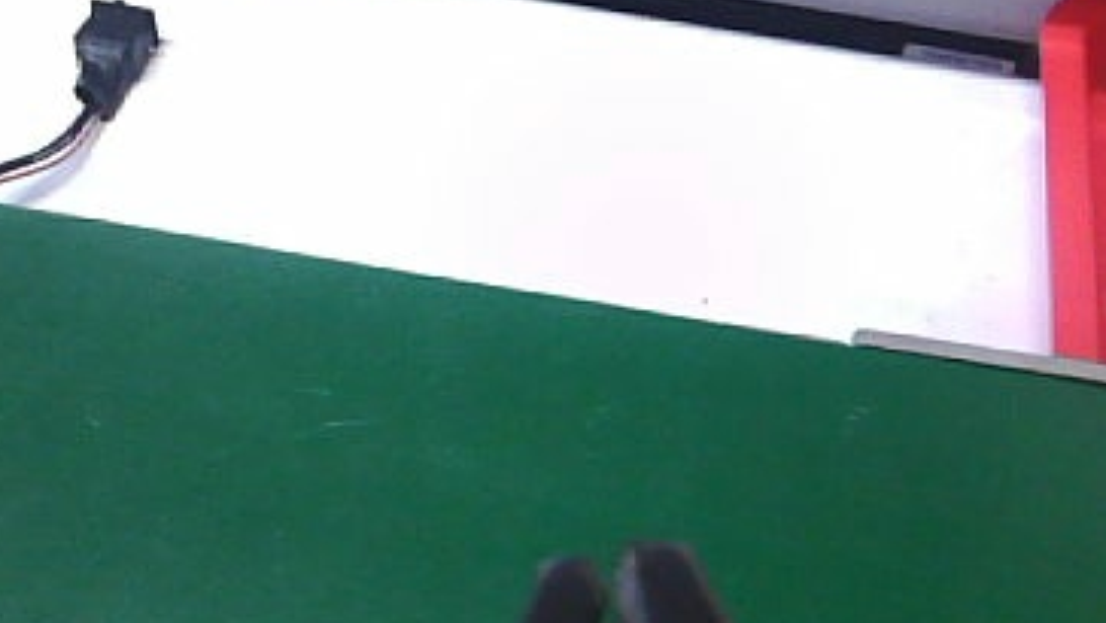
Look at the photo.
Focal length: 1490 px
**Question:** What's the end-to-end length of the small black connector seen at x=120, y=31? Tell me briefly.
**Answer:** Best guess, 3.4cm.

